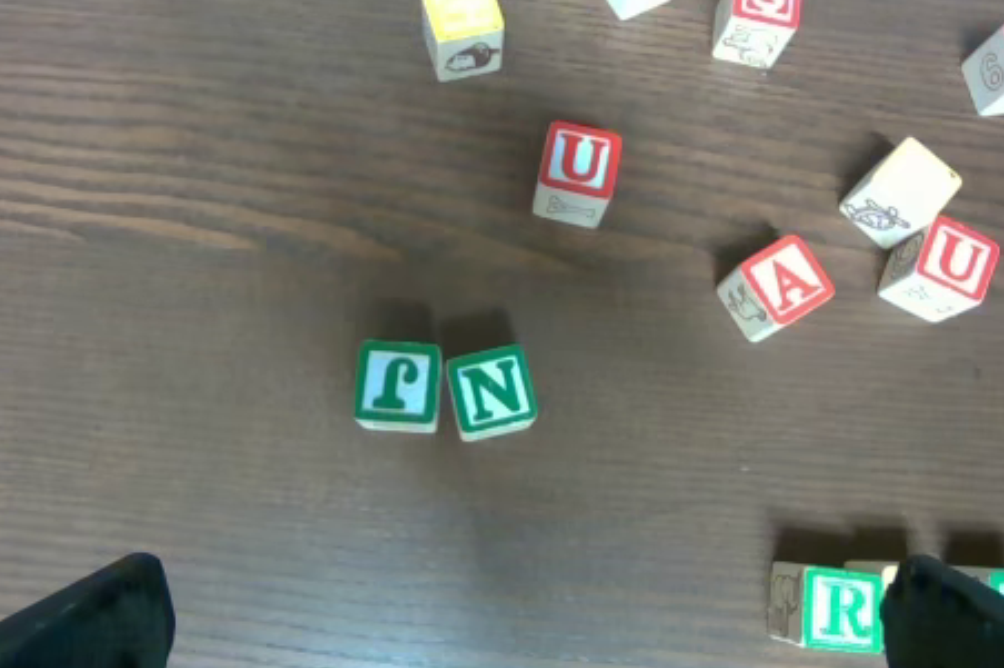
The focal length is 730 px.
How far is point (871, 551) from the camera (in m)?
0.295
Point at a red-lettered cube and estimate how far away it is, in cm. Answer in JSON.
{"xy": [774, 289], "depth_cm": 28.5}
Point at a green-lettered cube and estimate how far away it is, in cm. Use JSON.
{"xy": [398, 365], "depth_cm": 26.8}
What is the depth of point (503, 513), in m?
0.288
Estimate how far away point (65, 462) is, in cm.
28.0
